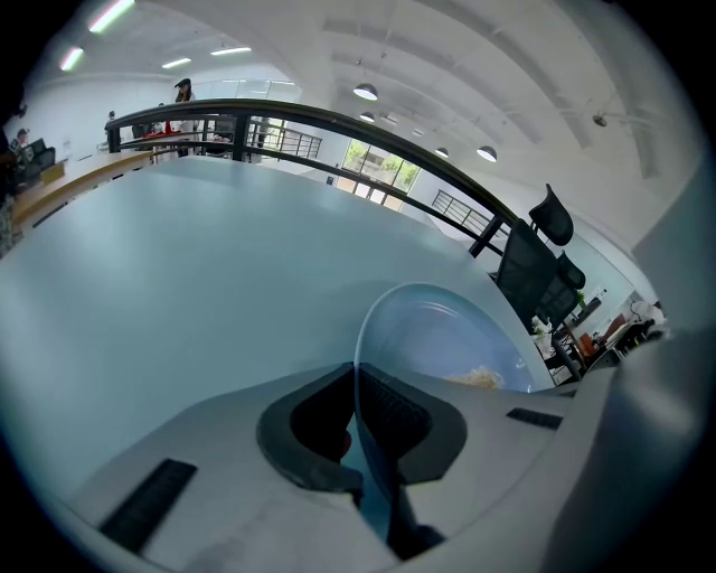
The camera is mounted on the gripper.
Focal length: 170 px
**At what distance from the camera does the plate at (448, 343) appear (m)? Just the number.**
0.17

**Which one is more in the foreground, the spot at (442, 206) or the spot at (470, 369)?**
spot at (470, 369)

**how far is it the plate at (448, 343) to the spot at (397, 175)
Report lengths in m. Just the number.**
6.95

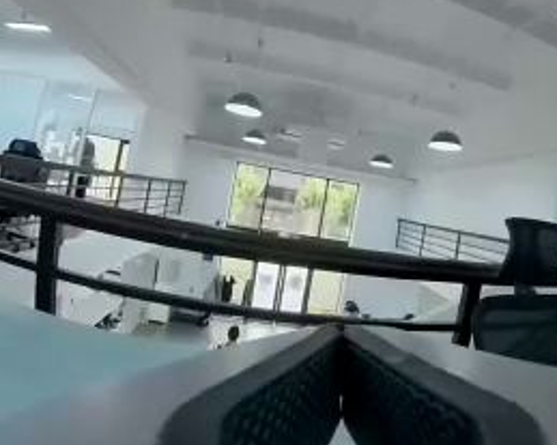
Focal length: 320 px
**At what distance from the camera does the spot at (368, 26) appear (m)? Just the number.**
3.88

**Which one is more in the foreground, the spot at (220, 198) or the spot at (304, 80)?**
spot at (304, 80)

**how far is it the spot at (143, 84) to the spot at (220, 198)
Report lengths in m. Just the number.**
3.11

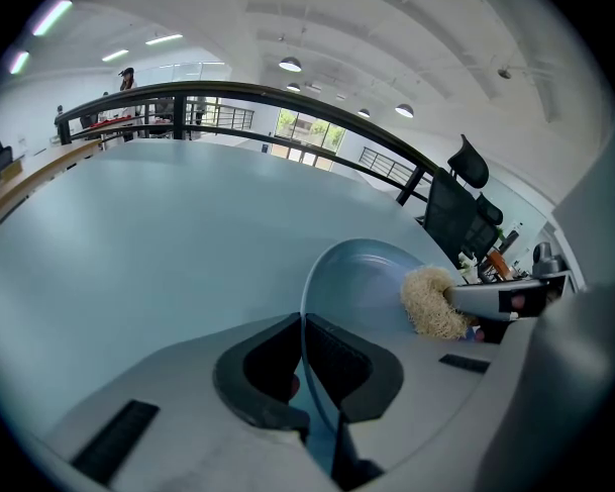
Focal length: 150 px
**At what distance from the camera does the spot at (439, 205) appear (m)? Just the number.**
0.48

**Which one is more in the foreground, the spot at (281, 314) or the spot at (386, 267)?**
spot at (281, 314)

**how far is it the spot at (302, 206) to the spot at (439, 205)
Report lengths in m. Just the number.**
0.58

